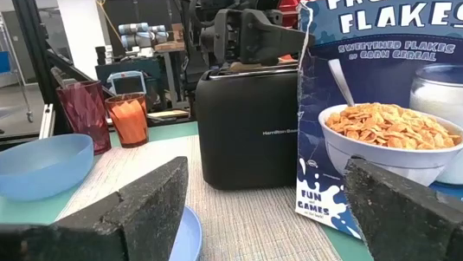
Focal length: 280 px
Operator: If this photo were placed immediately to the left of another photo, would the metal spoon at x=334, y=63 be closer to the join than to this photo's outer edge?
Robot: yes
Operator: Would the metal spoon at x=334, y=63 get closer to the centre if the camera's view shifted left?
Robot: no
